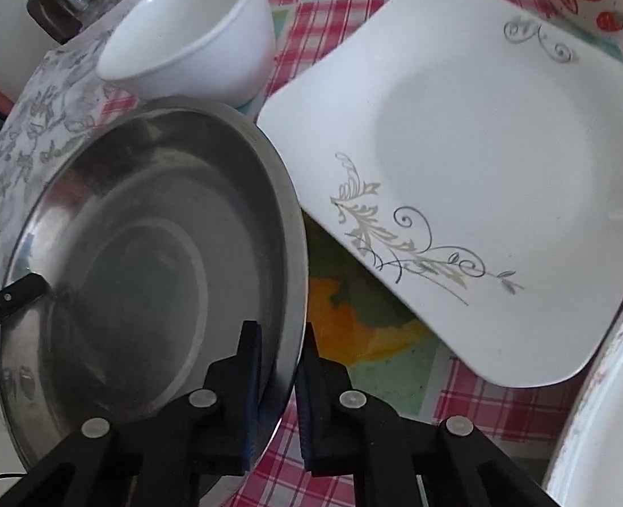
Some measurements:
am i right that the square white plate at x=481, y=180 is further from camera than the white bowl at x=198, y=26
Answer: Nope.
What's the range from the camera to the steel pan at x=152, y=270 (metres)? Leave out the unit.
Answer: 0.176
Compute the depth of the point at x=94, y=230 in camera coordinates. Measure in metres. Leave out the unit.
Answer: 0.199
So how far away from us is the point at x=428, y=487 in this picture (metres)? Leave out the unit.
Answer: 0.069
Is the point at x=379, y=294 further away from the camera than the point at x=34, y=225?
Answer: Nope.
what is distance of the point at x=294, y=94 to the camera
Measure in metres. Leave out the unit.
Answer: 0.150
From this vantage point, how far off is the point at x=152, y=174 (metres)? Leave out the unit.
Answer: 0.189
